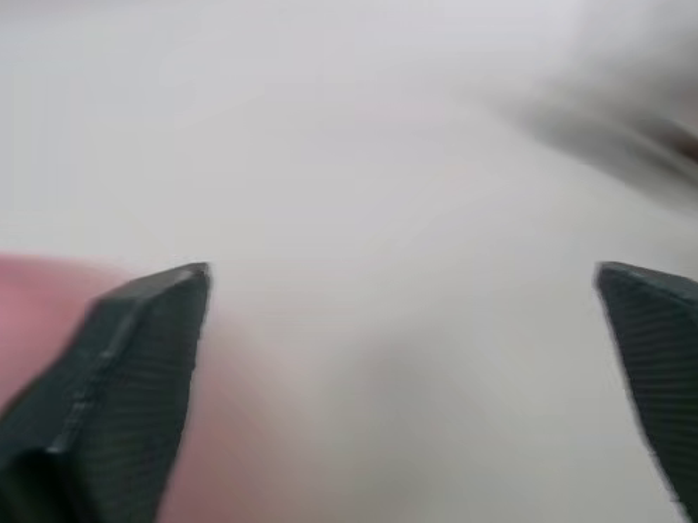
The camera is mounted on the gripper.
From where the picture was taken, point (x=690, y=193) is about 206 mm away.
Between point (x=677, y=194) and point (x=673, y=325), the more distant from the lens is point (x=677, y=194).
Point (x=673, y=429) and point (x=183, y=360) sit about 73 mm from each other.
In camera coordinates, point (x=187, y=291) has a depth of 91 mm.
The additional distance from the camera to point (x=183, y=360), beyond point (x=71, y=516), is 28 mm.
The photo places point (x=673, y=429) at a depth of 79 mm.
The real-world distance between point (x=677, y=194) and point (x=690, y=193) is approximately 5 mm.
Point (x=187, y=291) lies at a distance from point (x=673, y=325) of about 73 mm.
